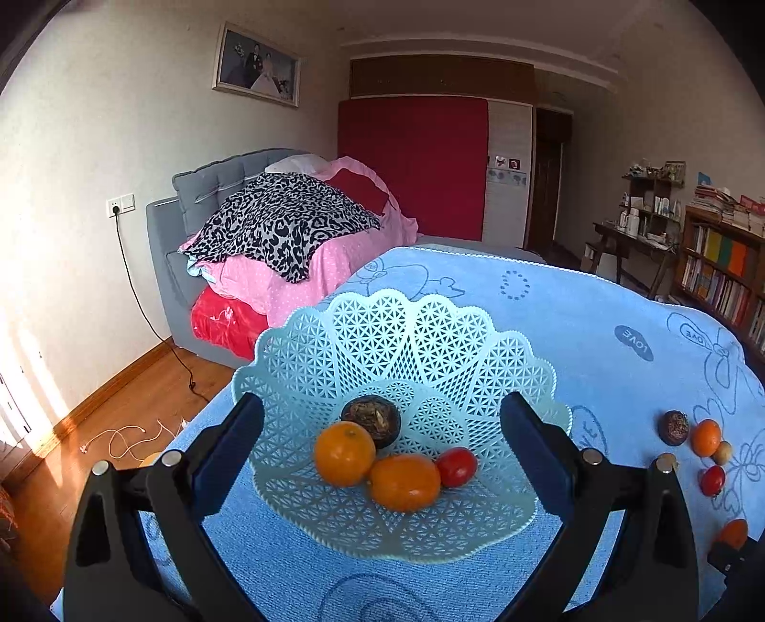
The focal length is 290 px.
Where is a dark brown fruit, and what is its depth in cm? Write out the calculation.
Position in the image: (372, 421)
Edges: (352, 399), (397, 436)
Apparent span = sqrt((397 - 352)^2 + (436 - 399)^2) = 58 px
Real span ≈ 3.9 cm
Distance = focal length * real span / apparent span = 290 * 3.9 / 58 = 19.5 cm
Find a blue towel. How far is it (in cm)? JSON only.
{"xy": [574, 306], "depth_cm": 36.5}
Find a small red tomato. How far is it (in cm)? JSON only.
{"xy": [457, 467], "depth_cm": 15.5}
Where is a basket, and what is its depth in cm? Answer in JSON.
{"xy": [407, 335], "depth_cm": 26.0}
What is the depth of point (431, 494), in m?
0.14
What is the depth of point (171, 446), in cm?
16.3
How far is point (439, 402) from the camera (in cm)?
22.7
